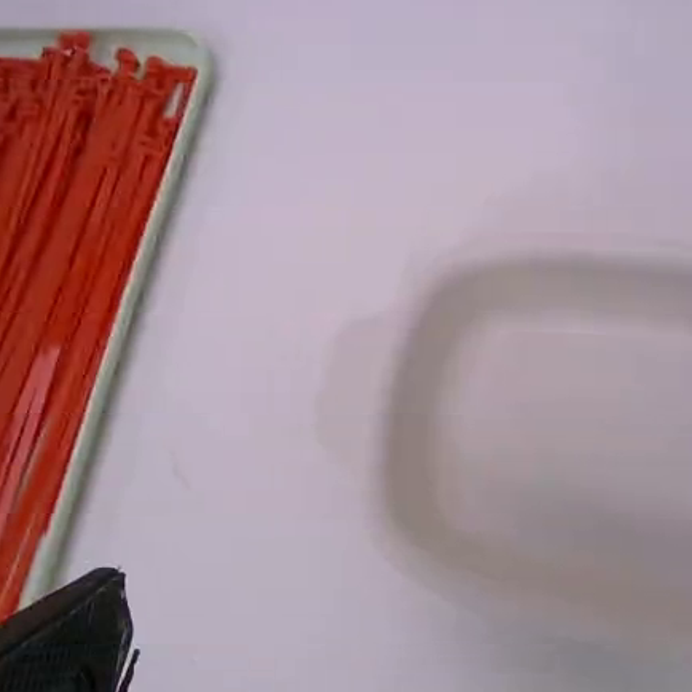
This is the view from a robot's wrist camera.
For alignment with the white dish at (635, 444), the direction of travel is right.
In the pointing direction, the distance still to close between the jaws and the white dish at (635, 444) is 15 centimetres.
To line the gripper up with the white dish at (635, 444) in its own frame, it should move 8 centimetres to the right and 7 centimetres down.
